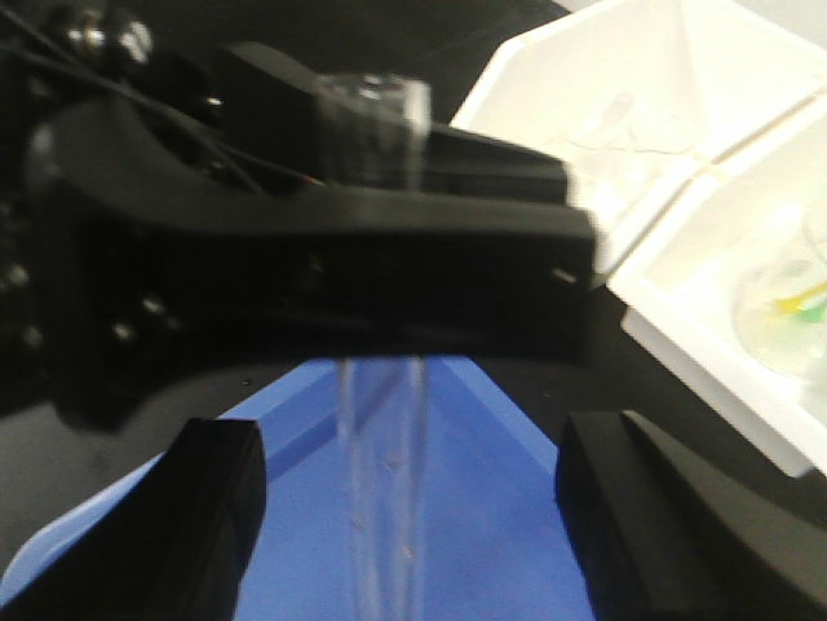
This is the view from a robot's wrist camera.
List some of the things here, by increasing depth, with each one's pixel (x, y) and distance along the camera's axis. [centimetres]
- blue tray: [498, 546]; 35.7 cm
- clear glass: [781, 308]; 40.0 cm
- white tray: [681, 282]; 45.9 cm
- white tray: [720, 66]; 49.4 cm
- clear plastic cup: [623, 144]; 53.0 cm

